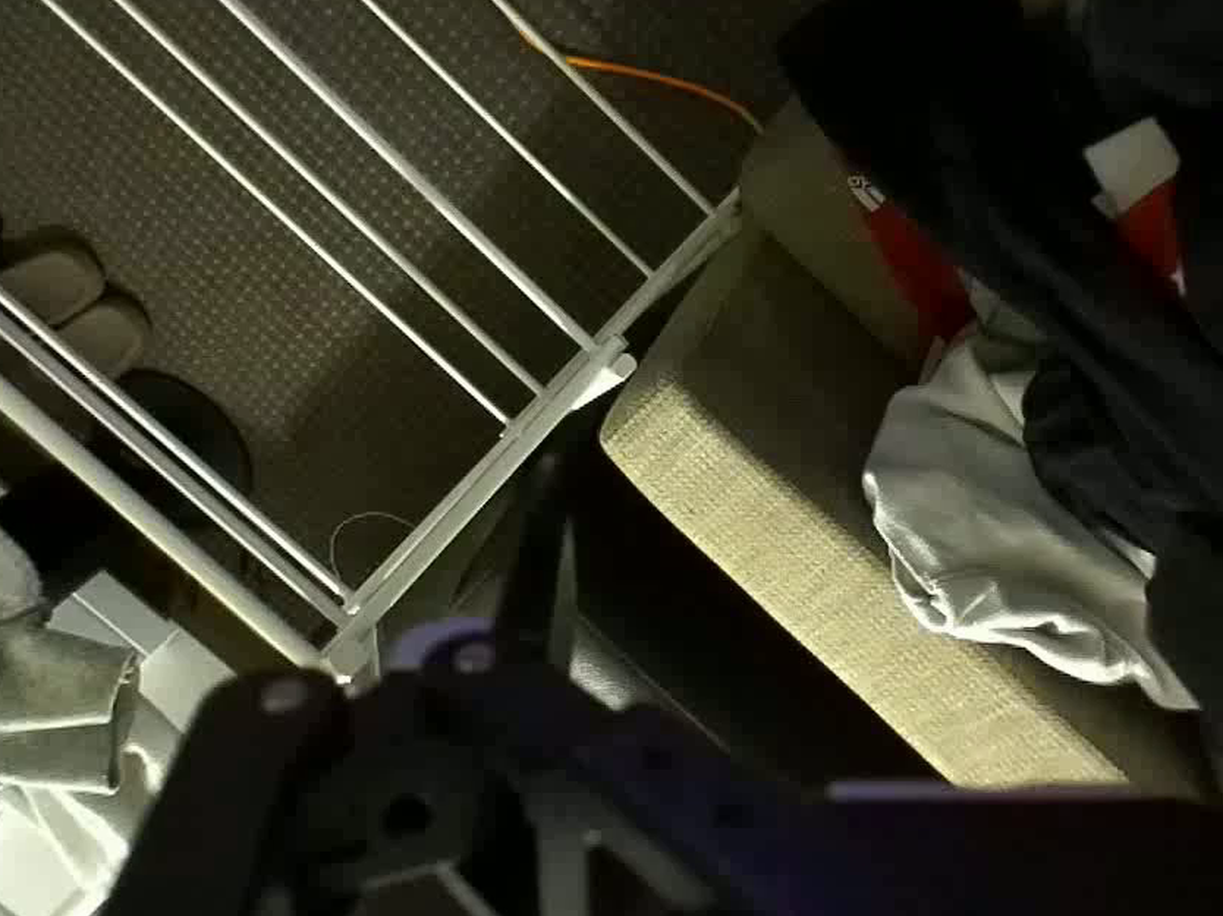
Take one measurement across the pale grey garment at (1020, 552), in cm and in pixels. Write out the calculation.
Actual size ≈ 13.1 cm
Edge pixels: (913, 611), (1079, 521)
Apparent size = √((1079 - 913)² + (611 - 521)²) = 189 px
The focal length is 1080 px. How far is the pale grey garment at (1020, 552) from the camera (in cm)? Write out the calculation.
Distance = focal length · actual size / apparent size = 1080 · 13.1 / 189 = 74.9 cm
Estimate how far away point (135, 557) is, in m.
1.78
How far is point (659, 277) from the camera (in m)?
1.01
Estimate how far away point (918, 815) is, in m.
0.10
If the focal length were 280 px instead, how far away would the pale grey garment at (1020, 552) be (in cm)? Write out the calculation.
Distance = focal length · actual size / apparent size = 280 · 13.1 / 189 = 19.4 cm
